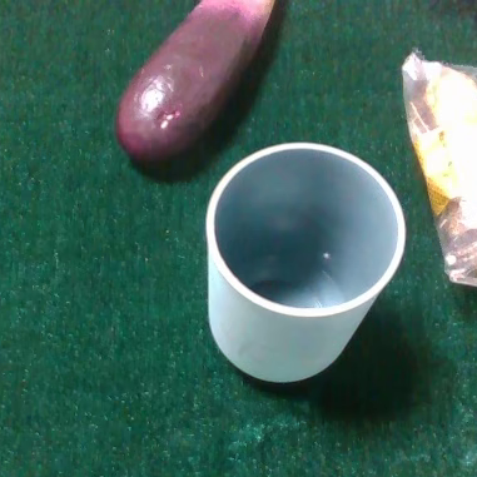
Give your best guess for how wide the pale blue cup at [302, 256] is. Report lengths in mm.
Roughly 70 mm

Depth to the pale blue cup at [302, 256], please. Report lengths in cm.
Roughly 36.5 cm

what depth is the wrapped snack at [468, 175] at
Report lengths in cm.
Roughly 36.9 cm

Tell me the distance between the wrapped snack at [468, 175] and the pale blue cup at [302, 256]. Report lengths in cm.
Roughly 8.9 cm

